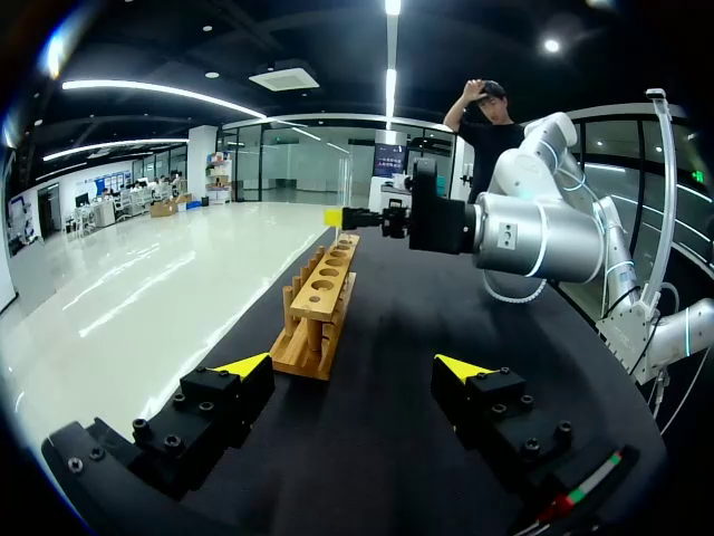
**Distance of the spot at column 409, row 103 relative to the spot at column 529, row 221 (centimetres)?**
Straight line: 508.7cm.

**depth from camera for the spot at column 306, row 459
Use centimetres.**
The spot at column 306, row 459 sits about 13.8cm away.

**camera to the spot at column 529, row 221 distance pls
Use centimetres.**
I'd say 21.0cm.

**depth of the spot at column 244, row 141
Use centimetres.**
About 536.8cm from the camera.

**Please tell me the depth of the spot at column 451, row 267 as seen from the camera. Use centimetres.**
57.2cm or so.

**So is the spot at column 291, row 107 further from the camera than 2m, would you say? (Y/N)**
Y

